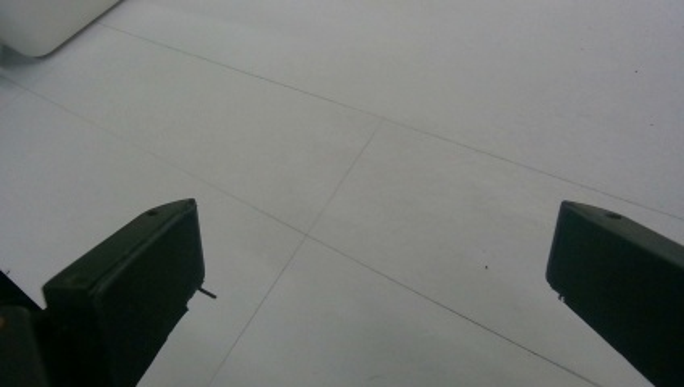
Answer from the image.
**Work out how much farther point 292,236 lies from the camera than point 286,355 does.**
Around 31 mm

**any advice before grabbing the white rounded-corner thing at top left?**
get it fully in view first

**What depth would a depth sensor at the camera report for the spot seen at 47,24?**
Around 311 mm

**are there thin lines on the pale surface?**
Yes, a few thin lines run across it.

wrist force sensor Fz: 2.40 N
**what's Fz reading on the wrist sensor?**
2.40 N

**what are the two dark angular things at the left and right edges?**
the gripper's fingers

